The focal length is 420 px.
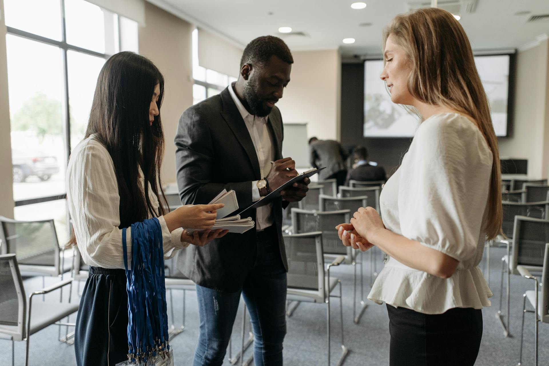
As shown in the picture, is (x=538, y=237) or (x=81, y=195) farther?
(x=538, y=237)

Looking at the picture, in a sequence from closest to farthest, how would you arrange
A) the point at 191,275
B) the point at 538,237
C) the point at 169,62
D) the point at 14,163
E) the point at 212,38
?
the point at 191,275, the point at 538,237, the point at 14,163, the point at 169,62, the point at 212,38

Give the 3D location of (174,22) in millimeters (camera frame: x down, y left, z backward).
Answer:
(-2724, 1694, -7172)

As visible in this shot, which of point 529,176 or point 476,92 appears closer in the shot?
point 476,92

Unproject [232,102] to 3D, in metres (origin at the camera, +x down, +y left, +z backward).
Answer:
(-0.34, 0.18, -1.78)

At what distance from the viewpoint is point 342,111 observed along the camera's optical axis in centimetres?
1246

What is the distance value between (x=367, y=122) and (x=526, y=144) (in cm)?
394

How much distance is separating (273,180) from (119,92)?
66 centimetres

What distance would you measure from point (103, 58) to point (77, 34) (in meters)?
0.62

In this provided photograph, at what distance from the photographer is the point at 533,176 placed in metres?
10.0

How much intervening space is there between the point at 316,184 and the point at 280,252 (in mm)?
4307

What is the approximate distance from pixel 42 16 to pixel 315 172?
15.5 ft

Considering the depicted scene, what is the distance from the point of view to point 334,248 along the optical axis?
3486mm

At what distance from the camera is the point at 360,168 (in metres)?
6.41

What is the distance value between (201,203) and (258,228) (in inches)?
11.1

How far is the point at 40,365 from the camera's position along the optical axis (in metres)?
2.72

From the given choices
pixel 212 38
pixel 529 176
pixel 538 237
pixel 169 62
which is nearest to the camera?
pixel 538 237

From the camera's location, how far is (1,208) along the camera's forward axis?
13.9 ft

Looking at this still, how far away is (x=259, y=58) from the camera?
1.78m

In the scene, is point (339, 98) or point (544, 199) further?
point (339, 98)

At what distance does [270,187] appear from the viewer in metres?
1.68

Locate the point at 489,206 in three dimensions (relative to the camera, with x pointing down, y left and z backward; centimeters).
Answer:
(6, -54, -105)

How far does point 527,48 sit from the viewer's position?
10.2 meters
